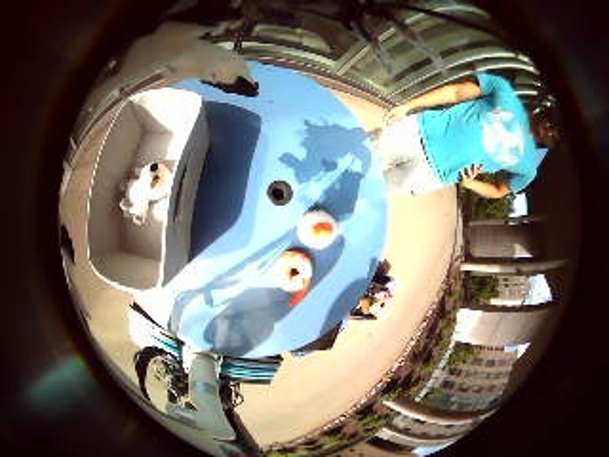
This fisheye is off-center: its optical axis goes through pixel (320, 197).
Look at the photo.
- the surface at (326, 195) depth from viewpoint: 47 centimetres
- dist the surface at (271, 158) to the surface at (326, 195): 21 centimetres
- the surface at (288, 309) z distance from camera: 38 centimetres
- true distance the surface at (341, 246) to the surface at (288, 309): 27 centimetres
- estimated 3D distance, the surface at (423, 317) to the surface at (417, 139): 502 centimetres
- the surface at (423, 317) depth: 294 centimetres
